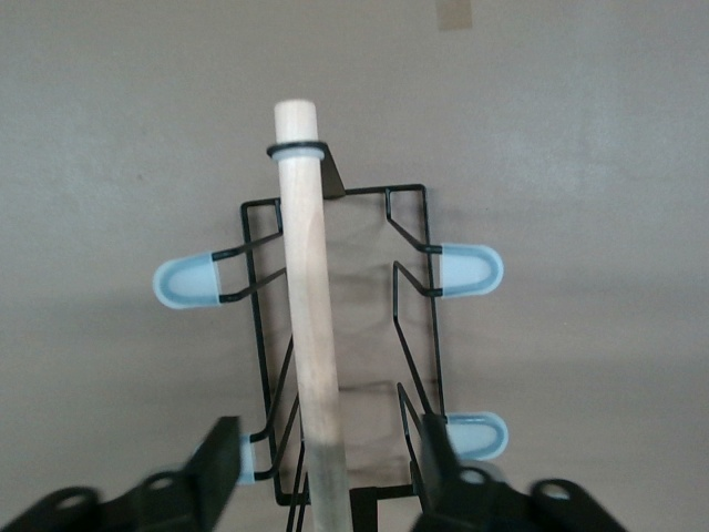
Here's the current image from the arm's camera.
How distant is the spot at [624, 497] from the spot at [299, 29], in mm? 418
From the camera, how far is the spot at [102, 48], in mm? 300
Need depth of the spot at [194, 229] from the camera. In mm, please. 310
